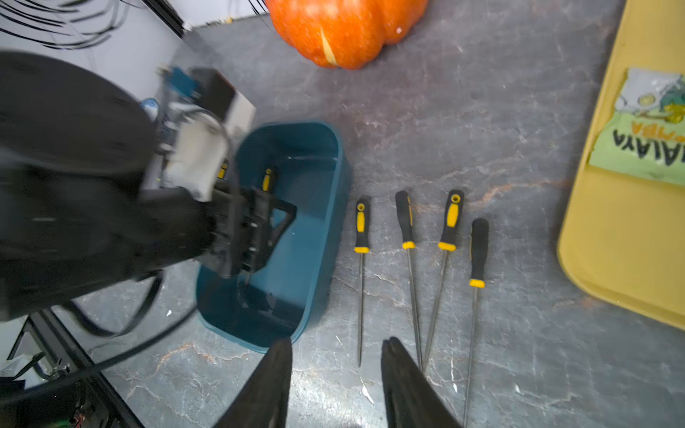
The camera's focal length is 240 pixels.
Distance from the fingertips to the pumpkin: 31.5 cm.
